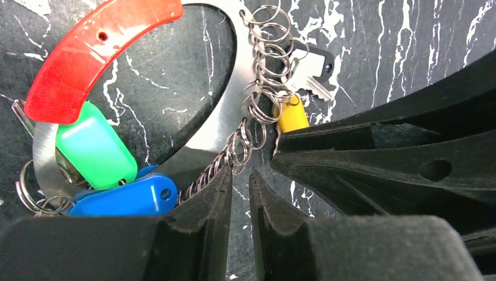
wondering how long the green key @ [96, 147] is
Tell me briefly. The length of the green key @ [96, 147] is about 3.3 cm.
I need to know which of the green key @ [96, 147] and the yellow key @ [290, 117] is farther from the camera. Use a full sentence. In terms of distance to the camera, between the green key @ [96, 147] and the yellow key @ [290, 117] the larger belongs to the yellow key.
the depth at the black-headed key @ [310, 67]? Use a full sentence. From the viewpoint of this photo, the black-headed key @ [310, 67] is 17.6 cm away.
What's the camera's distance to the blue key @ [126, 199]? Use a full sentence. From where the picture was taken, the blue key @ [126, 199] is about 11.6 cm away.
